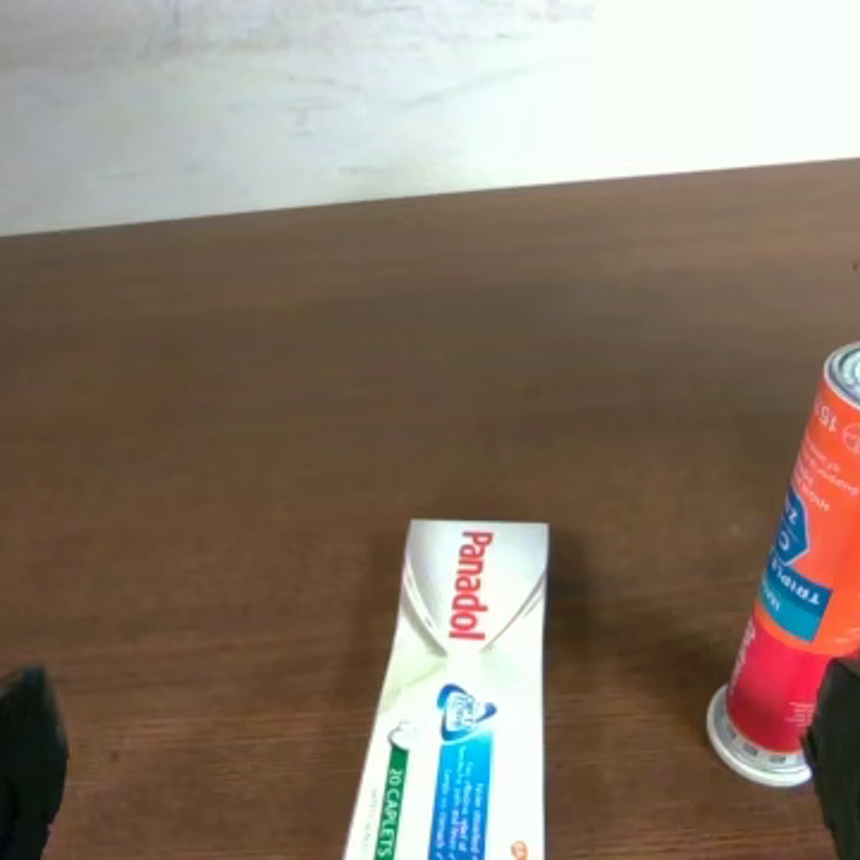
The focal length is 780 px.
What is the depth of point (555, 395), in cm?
38.4
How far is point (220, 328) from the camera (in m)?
0.461
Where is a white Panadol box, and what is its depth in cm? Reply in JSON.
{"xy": [450, 796], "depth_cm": 20.4}
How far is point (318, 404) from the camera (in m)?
0.392
